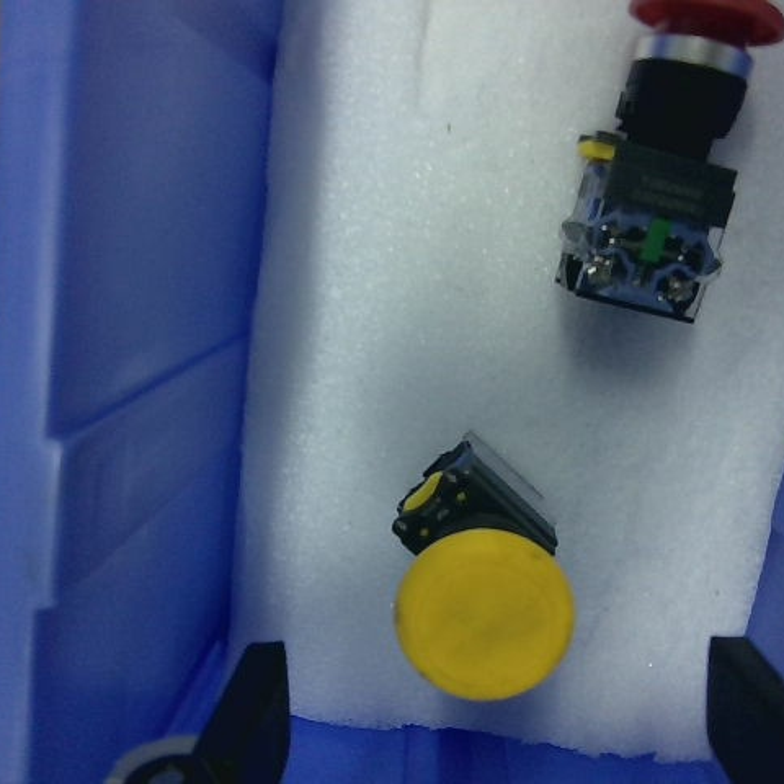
> Camera frame question: should the TCP go up or down to point at the blue bin located at 133,105?
up
> Should you shift left or right to be lined up with the blue bin located at 133,105?
left
> tool tip to the yellow button located at 485,603, distance please
14 mm
> For the fingers to point straight at the white foam located at 417,325, how much horizontal and vertical travel is needed?
18 mm to the left; 70 mm up
> In the approach direction, what's the distance between the fingertips and the white foam located at 417,325?
72 mm
